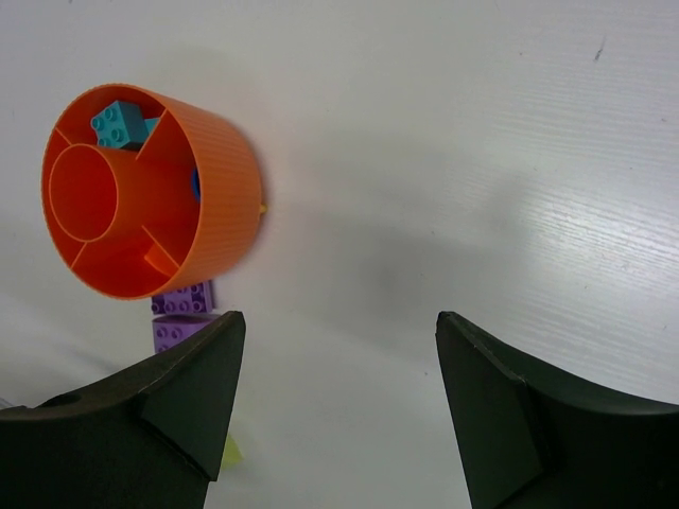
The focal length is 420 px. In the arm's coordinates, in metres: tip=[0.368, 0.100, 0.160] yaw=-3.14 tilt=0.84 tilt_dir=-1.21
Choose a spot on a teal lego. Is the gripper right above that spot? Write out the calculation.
Teal lego: pixel (119, 126)
Where the gripper would land: (426, 269)
Offset right in the picture: about -0.207 m
Offset up in the picture: about 0.104 m
Picture right, in the arm's axes = (cos(yaw), sin(yaw)) = (cos(-3.14), sin(-3.14)) = (-1.000, -0.002)
Picture up, in the arm's axes = (-sin(yaw), cos(yaw)) = (0.002, -1.000)
Move = offset right * picture right + offset up * picture up = -0.207 * (-1.000, -0.002) + 0.104 * (0.002, -1.000) = (0.207, -0.104) m
New position = tip + move = (0.368, 0.100) + (0.207, -0.104) = (0.575, -0.004) m
Distance to move = sqrt(0.207^2 + (-0.104)^2) = 0.232 m
Lined up (within 0.02 m)? 0.232 >= 0.02, so no
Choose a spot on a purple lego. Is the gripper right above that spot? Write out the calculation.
Purple lego: pixel (192, 299)
Where the gripper would land: (426, 269)
Offset right in the picture: about -0.202 m
Offset up in the picture: about -0.033 m
Picture right, in the arm's axes = (cos(yaw), sin(yaw)) = (cos(-3.14), sin(-3.14)) = (-1.000, -0.002)
Picture up, in the arm's axes = (-sin(yaw), cos(yaw)) = (0.002, -1.000)
Move = offset right * picture right + offset up * picture up = -0.202 * (-1.000, -0.002) + (-0.033) * (0.002, -1.000) = (0.202, 0.033) m
New position = tip + move = (0.368, 0.100) + (0.202, 0.033) = (0.570, 0.133) m
Distance to move = sqrt(0.202^2 + 0.033^2) = 0.205 m
Lined up (within 0.02 m)? 0.205 >= 0.02, so no
